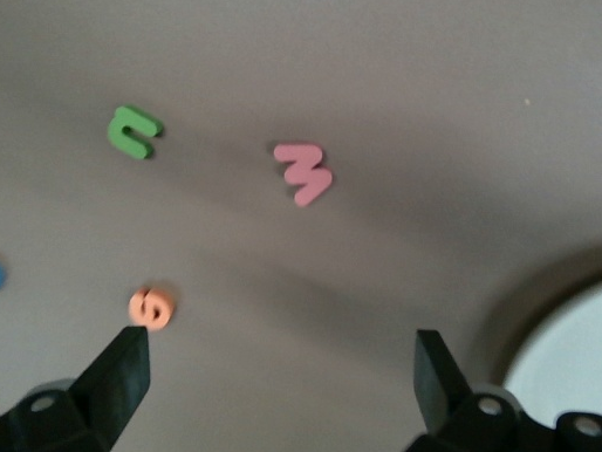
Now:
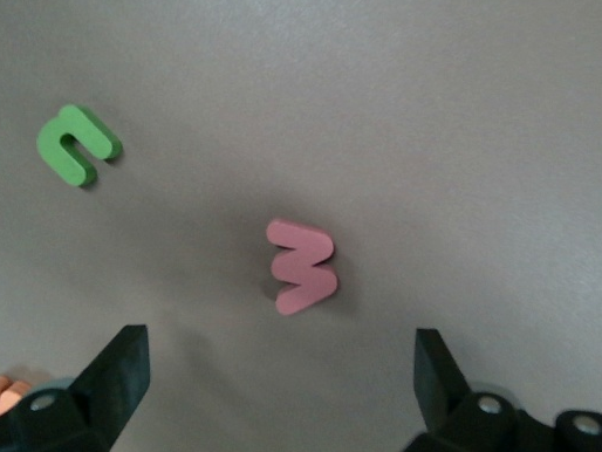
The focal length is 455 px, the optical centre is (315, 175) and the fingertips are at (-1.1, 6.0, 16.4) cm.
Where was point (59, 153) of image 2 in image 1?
[124, 141]
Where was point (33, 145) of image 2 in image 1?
[105, 140]
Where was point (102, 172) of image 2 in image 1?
[156, 145]
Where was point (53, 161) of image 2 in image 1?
[122, 146]
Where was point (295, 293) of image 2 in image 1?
[305, 190]
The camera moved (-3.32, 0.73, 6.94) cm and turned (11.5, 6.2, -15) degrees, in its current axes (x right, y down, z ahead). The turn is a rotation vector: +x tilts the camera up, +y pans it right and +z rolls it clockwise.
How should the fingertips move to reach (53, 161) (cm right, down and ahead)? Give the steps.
In image 1: (122, 146)
Lens distortion: small
With the camera's turn undone = (122, 146) rotated by (-11.5, -6.2, 15) degrees = (65, 179)
Shift in y = 179 − 161 = 18 px
Pixels from centre = 179 − 175 = 4 px
Depth = (focal length × move down − pixels from centre × move ahead) ÷ shift = (455 × 0.73 − 4 × 6.94) ÷ 18 = (332.15 − 27.76) ÷ 18 = 304.39 ÷ 18 = 16.9 cm
Right of the camera = (x − centre x) × depth ÷ focal length = (53 − 315) × 16.9 ÷ 455 = -9.7 cm
Down from the camera = (y − centre y) × depth ÷ focal length = (161 − 175) × 16.9 ÷ 455 = -0.5 cm
From the fingertips = (right, down, depth) − fingertips = (-9.7, -0.5, 16.9) − (-1.1, 6.0, 16.4) = (-8.6, -6.5, 0.5) cm
Between the fingers? no
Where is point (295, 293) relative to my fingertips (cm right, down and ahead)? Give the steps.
In image 1: (305, 190)
Lens distortion: small
With the camera's turn undone = (305, 190) rotated by (-11.5, -6.2, 15) degrees = (239, 273)
Shift in x = 239 − 295 = -56 px
Pixels from centre = 239 − 315 = -76 px
Depth = (focal length × move right − pixels from centre × move ahead) ÷ shift = (455 × (-3.32) − (-76) × 6.94) ÷ (-56) = (-1510.6 − (-527.44)) ÷ (-56) = -983.16 ÷ (-56) = 17.6 cm
Right of the camera = (x − centre x) × depth ÷ focal length = (295 − 315) × 17.6 ÷ 455 = -0.8 cm
Down from the camera = (y − centre y) × depth ÷ focal length = (293 − 175) × 17.6 ÷ 455 = 4.6 cm
From the fingertips = (right, down, depth) − fingertips = (-0.8, 4.6, 17.6) − (-1.1, 6.0, 16.4) = (0.3, -1.4, 1.2) cm
Between the fingers? maybe
